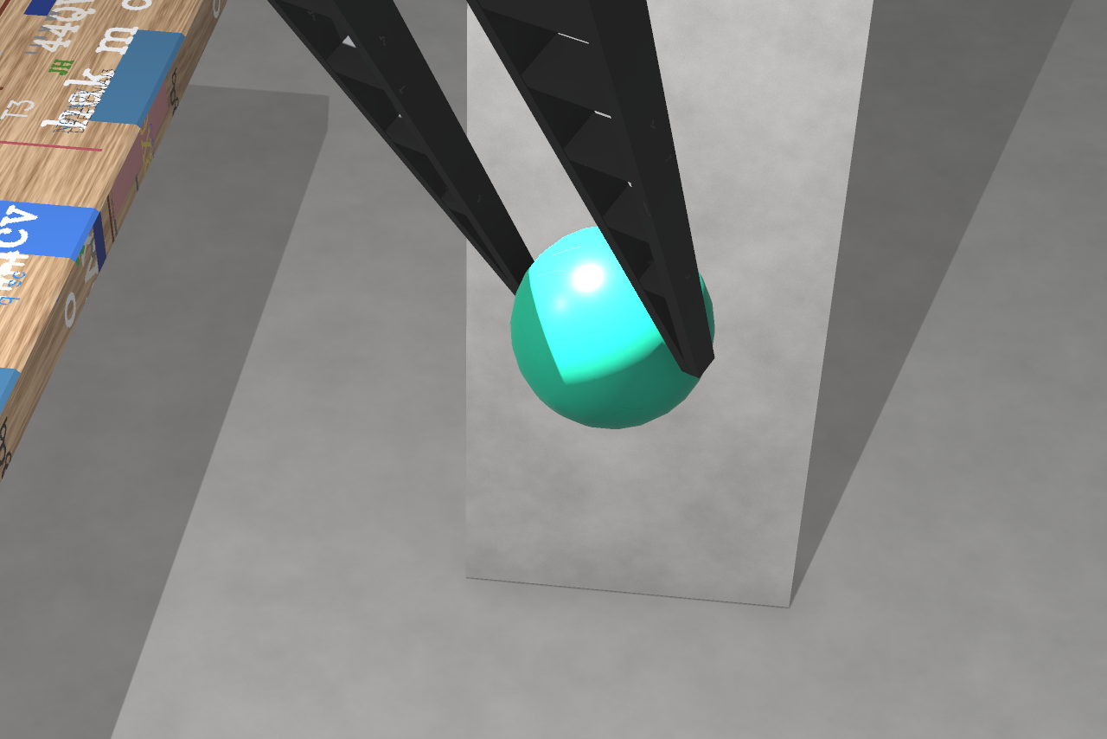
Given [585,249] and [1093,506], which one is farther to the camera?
[1093,506]

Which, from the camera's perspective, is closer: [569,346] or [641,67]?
[641,67]

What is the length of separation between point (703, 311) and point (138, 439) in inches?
55.79

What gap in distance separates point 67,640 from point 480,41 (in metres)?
0.572

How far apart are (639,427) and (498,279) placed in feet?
0.529

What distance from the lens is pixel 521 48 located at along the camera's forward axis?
325mm

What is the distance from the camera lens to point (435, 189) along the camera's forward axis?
0.398 metres

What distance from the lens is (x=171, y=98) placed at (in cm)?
104.2

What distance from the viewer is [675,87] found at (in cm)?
132.8

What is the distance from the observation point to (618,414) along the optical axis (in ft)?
1.296

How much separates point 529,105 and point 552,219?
1068mm

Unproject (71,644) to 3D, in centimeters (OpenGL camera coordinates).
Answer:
(-36.1, -20.6, -155.5)

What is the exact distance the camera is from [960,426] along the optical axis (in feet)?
5.856

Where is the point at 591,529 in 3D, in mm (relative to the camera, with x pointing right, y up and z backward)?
(29, -121, -1573)

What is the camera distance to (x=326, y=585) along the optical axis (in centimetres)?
161.2

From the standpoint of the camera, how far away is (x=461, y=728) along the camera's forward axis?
1502mm

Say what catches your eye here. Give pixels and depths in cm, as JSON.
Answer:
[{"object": "ball", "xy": [594, 338], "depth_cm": 38.6}]

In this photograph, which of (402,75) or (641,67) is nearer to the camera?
(641,67)
